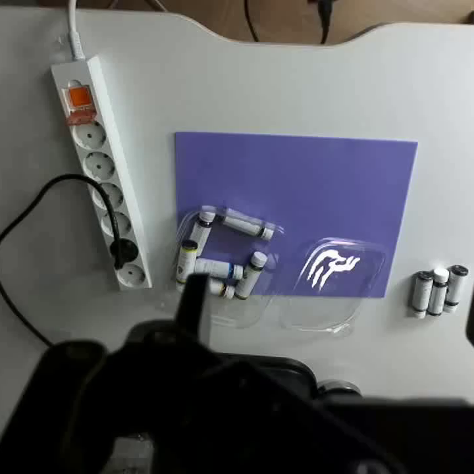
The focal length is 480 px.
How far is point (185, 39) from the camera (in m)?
0.579
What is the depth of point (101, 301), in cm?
76.5
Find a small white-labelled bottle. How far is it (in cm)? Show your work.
Position in the image: (218, 268)
Opposite edges: (194, 265), (243, 273)
Apparent size = sqrt((243 - 194)^2 + (273 - 265)^2) = 50 px
Actual size: about 7.4 cm
Depth = focal length * actual size / apparent size = 480 * 7.4 / 50 = 71.0 cm
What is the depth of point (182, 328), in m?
0.124
